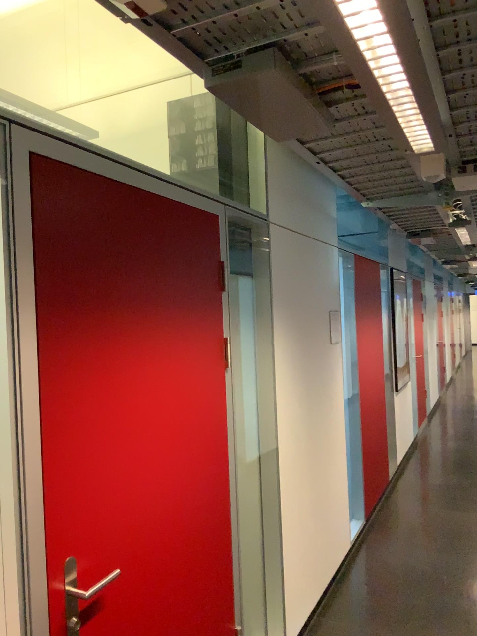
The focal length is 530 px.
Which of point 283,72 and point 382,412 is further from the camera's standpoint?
point 382,412

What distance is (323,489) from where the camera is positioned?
3.20 metres

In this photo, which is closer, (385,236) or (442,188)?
(442,188)

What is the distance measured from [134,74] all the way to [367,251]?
2312 millimetres

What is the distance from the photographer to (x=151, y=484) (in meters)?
1.61

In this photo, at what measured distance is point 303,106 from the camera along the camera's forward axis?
1.41 meters

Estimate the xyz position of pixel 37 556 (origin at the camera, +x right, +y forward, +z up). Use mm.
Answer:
(-449, 1188, -551)

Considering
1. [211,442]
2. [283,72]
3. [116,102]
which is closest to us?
[283,72]

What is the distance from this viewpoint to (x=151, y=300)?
1.65 meters

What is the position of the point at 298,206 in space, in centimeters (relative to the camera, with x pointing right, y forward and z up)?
(34, 294, 58)

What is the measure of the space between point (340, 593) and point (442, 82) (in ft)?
9.53

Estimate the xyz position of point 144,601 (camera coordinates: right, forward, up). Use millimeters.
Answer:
(-273, 1548, -848)

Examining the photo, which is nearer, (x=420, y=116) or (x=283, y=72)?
(x=283, y=72)

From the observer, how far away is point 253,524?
247cm

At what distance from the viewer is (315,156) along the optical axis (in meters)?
2.19

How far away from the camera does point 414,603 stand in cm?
302

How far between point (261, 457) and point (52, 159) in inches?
67.5

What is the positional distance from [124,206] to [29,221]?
38 cm

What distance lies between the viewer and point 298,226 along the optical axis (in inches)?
116

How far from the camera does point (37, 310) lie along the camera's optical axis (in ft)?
3.95

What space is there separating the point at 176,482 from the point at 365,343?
2.85m

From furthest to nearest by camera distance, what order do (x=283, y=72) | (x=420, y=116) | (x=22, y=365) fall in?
(x=420, y=116) → (x=283, y=72) → (x=22, y=365)

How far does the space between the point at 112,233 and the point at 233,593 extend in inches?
69.4
